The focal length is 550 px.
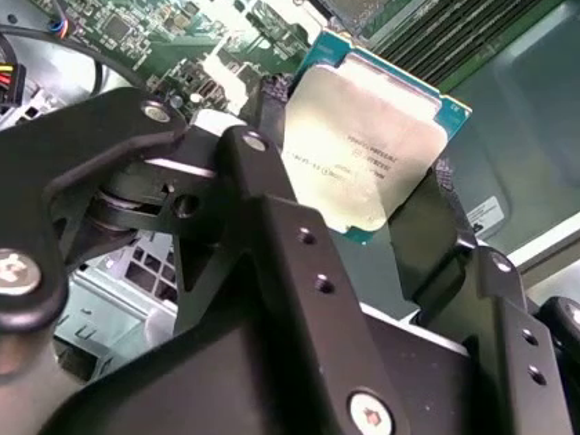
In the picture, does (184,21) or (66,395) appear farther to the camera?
(184,21)

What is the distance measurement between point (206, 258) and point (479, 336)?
2.13 inches

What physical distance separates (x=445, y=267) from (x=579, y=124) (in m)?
0.137

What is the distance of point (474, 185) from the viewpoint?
25.5cm

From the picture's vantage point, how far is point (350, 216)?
0.157m

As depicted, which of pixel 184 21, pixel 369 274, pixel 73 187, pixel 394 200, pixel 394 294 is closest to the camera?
pixel 73 187

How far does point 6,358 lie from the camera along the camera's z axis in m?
0.062

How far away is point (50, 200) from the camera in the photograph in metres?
0.076

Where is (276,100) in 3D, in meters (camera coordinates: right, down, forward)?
(-0.003, -0.029, 0.135)

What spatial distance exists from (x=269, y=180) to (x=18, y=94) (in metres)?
0.246

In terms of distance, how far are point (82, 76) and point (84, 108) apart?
10.59 inches

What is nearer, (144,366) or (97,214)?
(144,366)

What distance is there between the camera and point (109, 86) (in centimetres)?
34.4

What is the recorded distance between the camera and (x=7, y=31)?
0.290 metres

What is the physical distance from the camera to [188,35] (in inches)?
12.06

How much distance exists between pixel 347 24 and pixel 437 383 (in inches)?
9.70

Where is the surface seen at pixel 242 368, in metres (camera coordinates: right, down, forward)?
(-0.006, 0.019, 0.070)

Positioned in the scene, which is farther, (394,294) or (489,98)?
(489,98)

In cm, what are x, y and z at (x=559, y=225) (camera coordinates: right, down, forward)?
(9.5, 0.3, 18.9)

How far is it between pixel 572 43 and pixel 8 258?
0.917 feet

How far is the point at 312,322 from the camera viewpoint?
0.236 feet

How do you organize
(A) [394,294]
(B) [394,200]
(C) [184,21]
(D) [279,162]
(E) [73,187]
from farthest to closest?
1. (C) [184,21]
2. (A) [394,294]
3. (B) [394,200]
4. (D) [279,162]
5. (E) [73,187]

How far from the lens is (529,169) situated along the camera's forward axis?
0.763 ft
